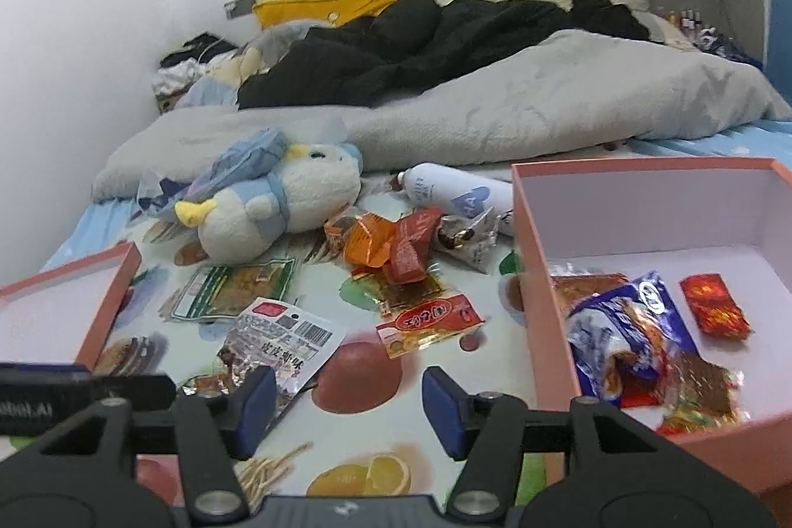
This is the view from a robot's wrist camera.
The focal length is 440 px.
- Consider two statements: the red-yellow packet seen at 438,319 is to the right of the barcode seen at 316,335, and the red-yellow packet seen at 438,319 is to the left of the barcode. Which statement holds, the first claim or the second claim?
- the first claim
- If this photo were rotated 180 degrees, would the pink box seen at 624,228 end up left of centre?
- yes
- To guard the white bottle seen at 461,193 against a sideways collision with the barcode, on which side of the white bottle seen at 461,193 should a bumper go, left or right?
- left
